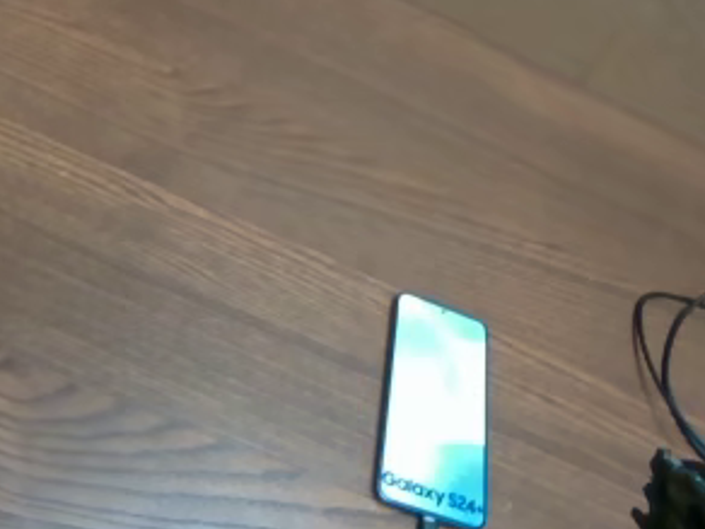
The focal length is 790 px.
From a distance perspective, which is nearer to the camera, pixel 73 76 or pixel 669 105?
pixel 73 76

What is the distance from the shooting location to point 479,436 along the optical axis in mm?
542

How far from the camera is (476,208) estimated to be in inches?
26.89

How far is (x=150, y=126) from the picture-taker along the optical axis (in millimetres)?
572

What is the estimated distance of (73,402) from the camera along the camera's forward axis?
436mm

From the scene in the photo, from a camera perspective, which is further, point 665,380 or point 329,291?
point 665,380

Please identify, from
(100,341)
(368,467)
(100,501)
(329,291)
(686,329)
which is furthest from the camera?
(686,329)

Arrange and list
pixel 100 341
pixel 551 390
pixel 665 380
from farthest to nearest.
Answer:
pixel 665 380 → pixel 551 390 → pixel 100 341

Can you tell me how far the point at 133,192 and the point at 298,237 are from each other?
123mm

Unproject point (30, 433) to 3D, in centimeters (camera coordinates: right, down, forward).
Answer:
(-17.5, 9.1, 41.7)

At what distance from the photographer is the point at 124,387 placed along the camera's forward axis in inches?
17.93

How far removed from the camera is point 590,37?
2.723ft

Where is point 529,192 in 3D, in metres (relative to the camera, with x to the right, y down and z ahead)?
(0.160, -0.067, 0.729)

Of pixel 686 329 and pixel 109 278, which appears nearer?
pixel 109 278

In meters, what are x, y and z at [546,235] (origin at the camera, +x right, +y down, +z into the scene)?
(0.169, -0.027, 0.706)

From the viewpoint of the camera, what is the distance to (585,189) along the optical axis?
0.769 meters

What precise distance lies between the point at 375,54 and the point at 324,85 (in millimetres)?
89

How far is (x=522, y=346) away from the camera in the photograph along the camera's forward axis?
61.7 centimetres

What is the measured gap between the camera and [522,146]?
765 millimetres

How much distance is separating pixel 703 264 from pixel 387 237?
35.2 cm

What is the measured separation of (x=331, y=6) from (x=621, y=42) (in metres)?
0.309

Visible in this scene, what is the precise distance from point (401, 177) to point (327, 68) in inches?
4.95

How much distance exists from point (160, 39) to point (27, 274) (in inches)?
10.02
